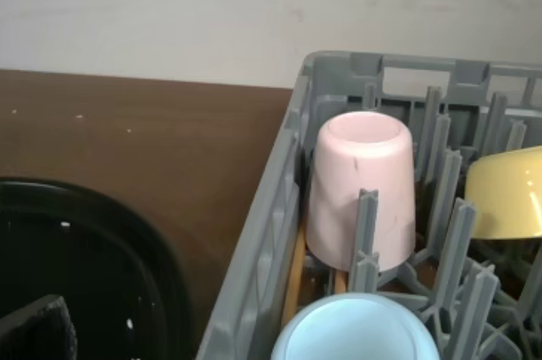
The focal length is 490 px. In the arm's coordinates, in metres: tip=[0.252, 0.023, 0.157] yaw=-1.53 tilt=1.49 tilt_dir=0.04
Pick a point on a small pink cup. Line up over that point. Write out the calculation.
Small pink cup: at (362, 148)
Where the gripper would land: below the image
Error right in the image ≈ 0.035 m
Error up in the image ≈ 0.180 m
Image right, in the arm's axes = (cos(yaw), sin(yaw)) = (cos(-1.53), sin(-1.53)) = (0.041, -0.999)
Image up, in the arm's axes = (-sin(yaw), cos(yaw)) = (0.999, 0.041)
Move = error right × image right + error up × image up = 0.035 × (0.041, -0.999) + 0.180 × (0.999, 0.041) = (0.181, -0.028) m
Target = tip + move = (0.252, 0.023) + (0.181, -0.028) = (0.433, -0.005) m
Length of the move = √(0.181² + (-0.028)²) = 0.183 m
Lined up to begin with (within 0.02 m)? 0.183 ≥ 0.02, so no
